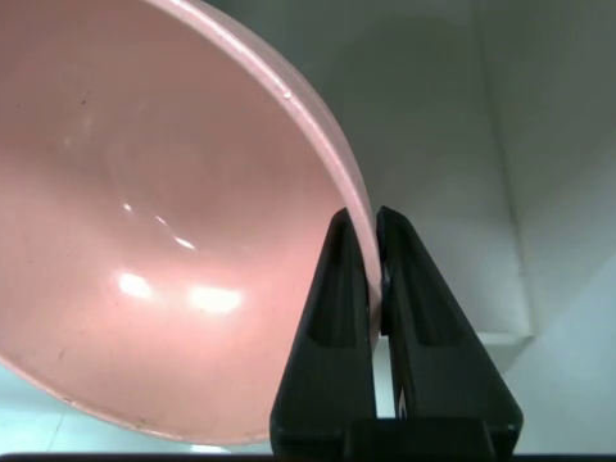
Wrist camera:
The distance from the camera to the spot at (280, 286) is 6 inches.
Of the spot at (177, 330) and the spot at (546, 407), the one farther from the camera is the spot at (546, 407).
Going straight from the spot at (546, 407) to the spot at (180, 59) covers 10 inches.
Of the spot at (123, 294) and the spot at (3, 75), nearest the camera position is the spot at (3, 75).
The distance from the camera to the spot at (180, 59) is 5 inches.
Between the spot at (3, 75) and the spot at (185, 51), the distance is 2 inches.
The real-world distance between the spot at (280, 286) and the spot at (177, 330) is approximately 2 inches.
The spot at (185, 51) sits 5 inches from the camera.
